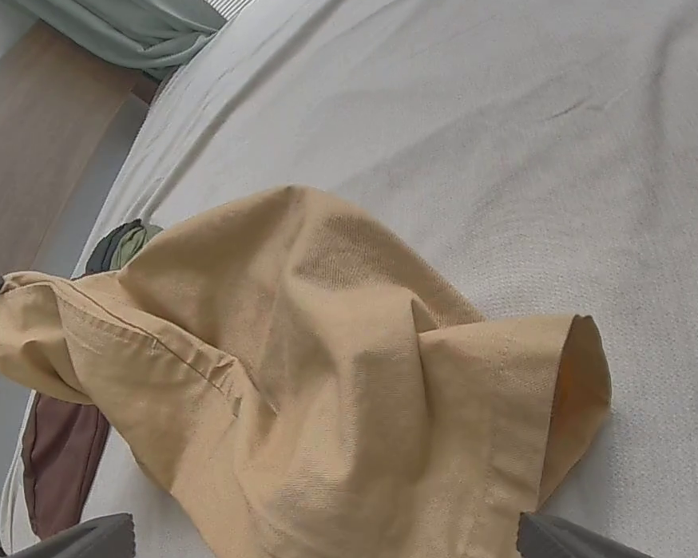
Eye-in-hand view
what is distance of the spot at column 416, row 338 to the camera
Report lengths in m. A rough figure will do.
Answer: 0.15 metres
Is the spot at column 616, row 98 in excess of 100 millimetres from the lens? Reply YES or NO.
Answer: YES
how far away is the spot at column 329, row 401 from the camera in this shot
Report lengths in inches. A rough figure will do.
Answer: 6 inches
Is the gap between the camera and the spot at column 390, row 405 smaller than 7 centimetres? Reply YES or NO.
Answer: NO
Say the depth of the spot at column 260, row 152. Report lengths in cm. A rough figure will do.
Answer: 47 centimetres
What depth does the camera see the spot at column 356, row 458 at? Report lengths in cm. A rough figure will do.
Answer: 13 centimetres
